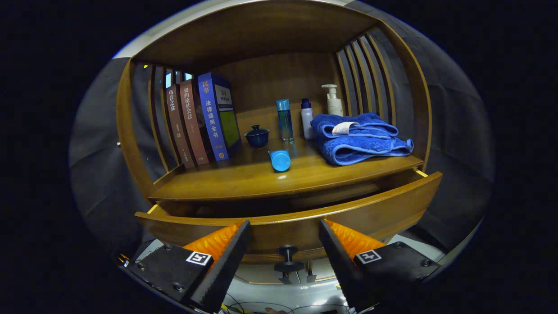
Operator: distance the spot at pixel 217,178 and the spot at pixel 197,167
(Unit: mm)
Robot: 136 millimetres.
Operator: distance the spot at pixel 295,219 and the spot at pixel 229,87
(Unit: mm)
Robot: 520 millimetres.
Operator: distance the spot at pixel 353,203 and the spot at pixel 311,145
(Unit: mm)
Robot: 260 millimetres.
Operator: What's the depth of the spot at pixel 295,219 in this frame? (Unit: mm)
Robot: 123 millimetres.
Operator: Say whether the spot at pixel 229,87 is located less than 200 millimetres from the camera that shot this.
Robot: Nope.
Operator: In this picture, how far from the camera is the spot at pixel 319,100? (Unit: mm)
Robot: 471 millimetres.
